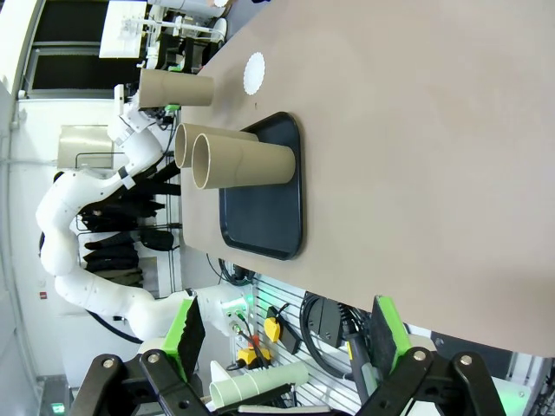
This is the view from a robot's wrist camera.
depth to the spot at (478, 182) (centimetres) ... 27.0
distance from the spot at (346, 394) to the spot at (478, 182) (centimetres) ... 59.5
the spot at (346, 394) observed depth (centimetres) ... 64.7
